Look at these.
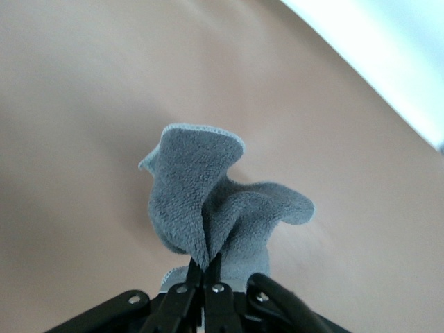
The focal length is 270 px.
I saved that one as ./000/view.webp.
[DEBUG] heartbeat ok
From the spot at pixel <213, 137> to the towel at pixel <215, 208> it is 0.042 m.
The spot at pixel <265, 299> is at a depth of 0.107 m.
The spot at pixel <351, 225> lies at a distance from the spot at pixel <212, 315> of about 0.382 m.
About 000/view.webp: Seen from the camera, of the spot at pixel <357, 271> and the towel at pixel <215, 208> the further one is the spot at pixel <357, 271>.
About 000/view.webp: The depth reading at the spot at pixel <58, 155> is 0.406 m.
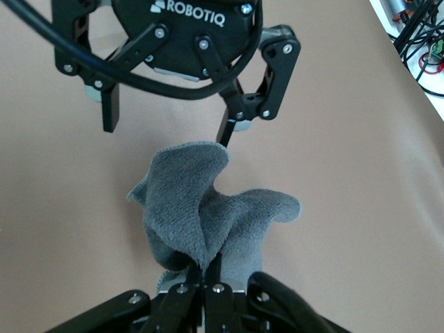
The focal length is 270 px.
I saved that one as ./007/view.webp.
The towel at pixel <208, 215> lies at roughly 0.153 m from the camera.
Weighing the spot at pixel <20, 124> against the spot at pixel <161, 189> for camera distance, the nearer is the spot at pixel <161, 189>.
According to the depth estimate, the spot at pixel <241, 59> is 0.168 m from the camera.
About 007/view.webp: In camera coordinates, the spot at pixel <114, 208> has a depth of 0.405 m.
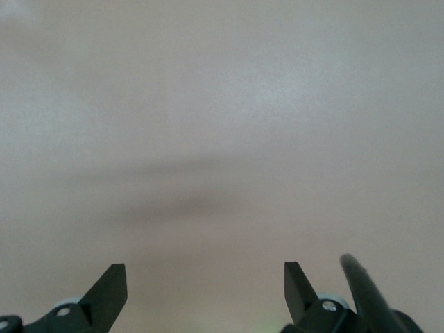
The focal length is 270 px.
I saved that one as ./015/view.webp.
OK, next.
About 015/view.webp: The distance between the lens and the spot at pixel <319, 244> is 0.636 m.
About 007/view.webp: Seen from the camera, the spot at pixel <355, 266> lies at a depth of 0.415 m.
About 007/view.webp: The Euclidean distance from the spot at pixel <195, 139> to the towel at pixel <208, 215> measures 0.302 m.
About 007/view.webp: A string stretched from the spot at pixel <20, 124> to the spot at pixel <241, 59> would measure 0.422 m.
